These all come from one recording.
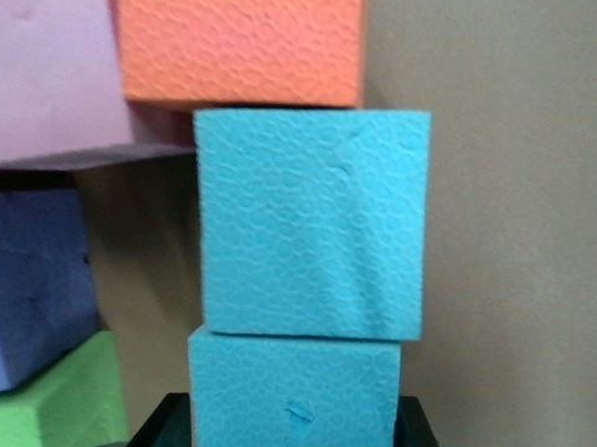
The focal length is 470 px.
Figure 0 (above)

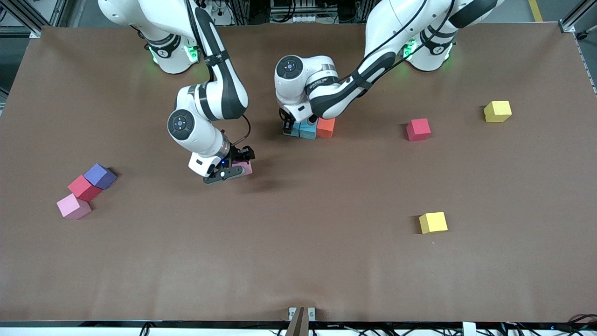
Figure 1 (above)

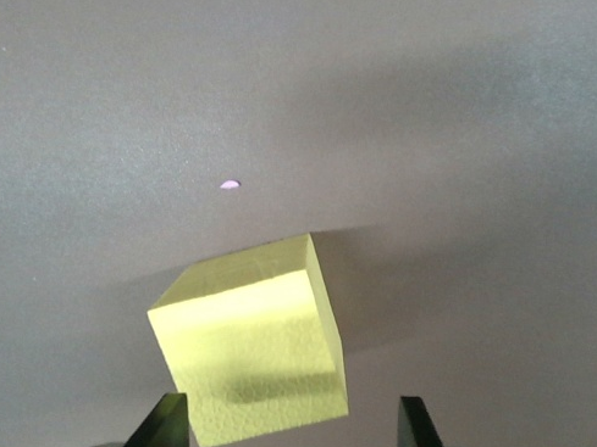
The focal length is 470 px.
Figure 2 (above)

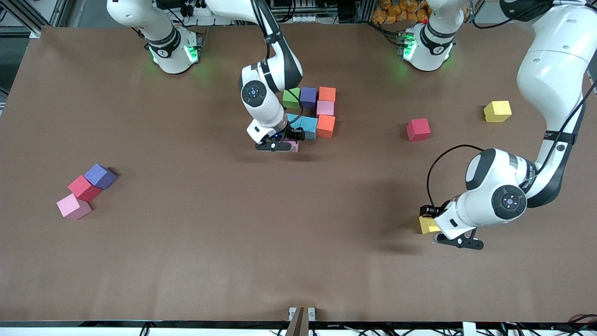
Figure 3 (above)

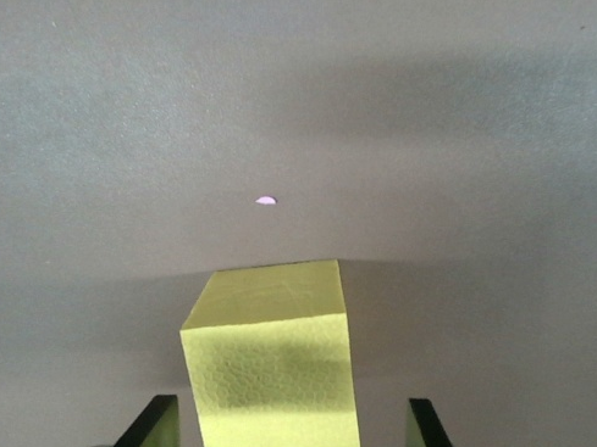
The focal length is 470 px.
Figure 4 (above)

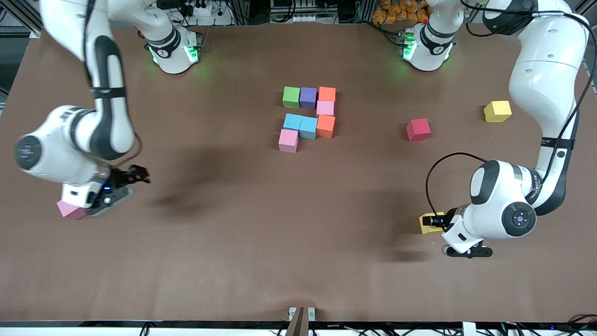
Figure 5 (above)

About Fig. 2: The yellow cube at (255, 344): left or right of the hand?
left
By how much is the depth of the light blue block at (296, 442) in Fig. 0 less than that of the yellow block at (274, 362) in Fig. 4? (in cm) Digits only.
3.8
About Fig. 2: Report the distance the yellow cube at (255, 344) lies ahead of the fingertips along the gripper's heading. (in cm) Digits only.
1.1
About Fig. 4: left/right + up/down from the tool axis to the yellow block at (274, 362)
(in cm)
left: 0.7, then up: 2.1
